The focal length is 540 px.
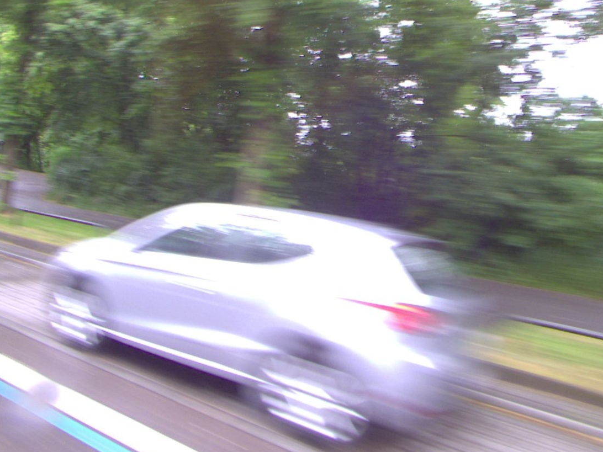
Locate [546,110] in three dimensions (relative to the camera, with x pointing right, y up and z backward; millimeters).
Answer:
(5707, 2601, -12100)

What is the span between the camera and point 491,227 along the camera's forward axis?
39.9 feet

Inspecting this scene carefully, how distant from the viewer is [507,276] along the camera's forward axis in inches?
429

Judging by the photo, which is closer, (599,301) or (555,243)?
(599,301)

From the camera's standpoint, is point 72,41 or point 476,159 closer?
point 476,159

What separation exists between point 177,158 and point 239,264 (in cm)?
1669

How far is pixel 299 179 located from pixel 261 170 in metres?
7.24

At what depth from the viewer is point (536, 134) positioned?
1234cm

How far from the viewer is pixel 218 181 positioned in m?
18.7

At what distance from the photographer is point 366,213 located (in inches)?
696

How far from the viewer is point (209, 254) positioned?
456cm

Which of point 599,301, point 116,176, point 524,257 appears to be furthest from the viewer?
point 116,176

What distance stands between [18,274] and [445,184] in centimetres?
931

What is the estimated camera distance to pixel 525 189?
10990mm

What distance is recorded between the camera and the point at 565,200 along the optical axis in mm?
11503

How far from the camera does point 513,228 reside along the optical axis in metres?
11.5

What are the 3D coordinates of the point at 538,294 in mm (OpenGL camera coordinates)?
(4316, -1213, -9553)

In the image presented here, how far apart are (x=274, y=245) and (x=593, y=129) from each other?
38.6 ft

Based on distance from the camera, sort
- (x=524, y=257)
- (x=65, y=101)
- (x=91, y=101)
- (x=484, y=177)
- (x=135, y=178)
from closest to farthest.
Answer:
(x=524, y=257) → (x=484, y=177) → (x=135, y=178) → (x=65, y=101) → (x=91, y=101)

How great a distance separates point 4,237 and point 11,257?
1.33 meters

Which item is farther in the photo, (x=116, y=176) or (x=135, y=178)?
(x=116, y=176)

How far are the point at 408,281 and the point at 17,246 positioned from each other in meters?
8.84

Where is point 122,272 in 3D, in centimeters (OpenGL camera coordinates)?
(-146, -37, -473)
